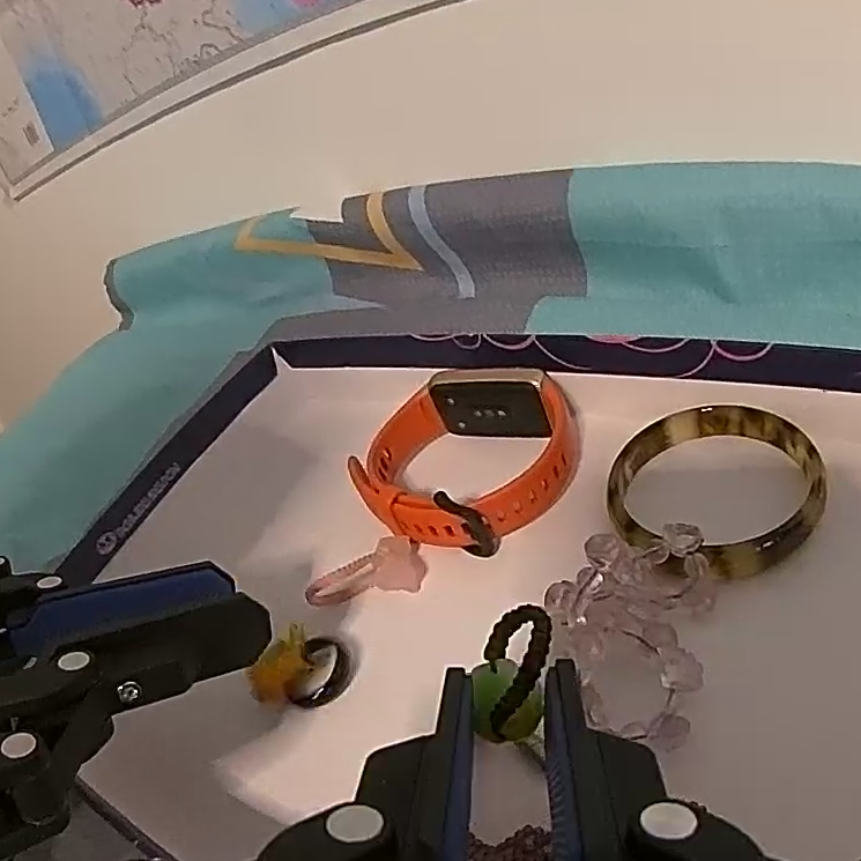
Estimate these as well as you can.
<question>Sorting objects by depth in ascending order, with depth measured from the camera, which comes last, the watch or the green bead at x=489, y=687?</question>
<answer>The watch</answer>
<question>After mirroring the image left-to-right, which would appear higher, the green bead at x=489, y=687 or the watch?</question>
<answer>The watch</answer>
